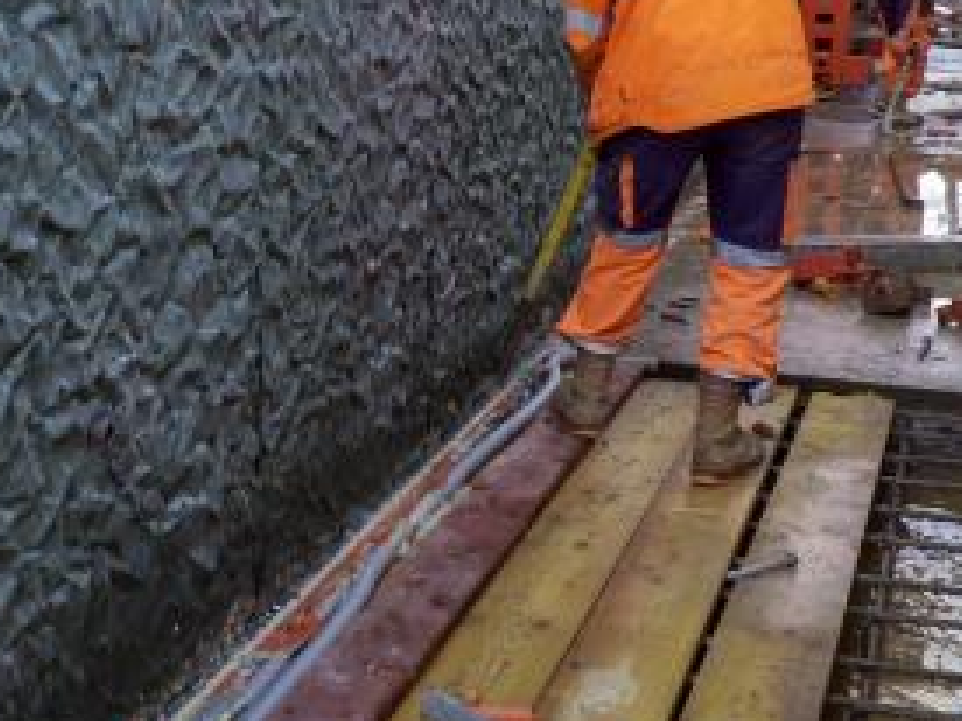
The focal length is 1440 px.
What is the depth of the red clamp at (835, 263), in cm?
443.0
